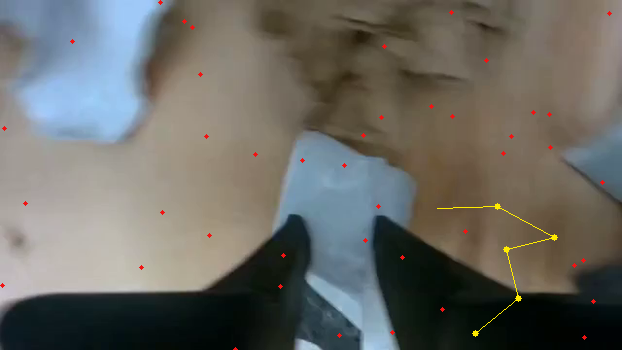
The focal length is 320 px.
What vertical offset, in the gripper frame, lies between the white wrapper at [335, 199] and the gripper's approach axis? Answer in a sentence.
Seen from the wrist camera, the white wrapper at [335, 199] sits off the gripper axis vertically, at 0.6in up.
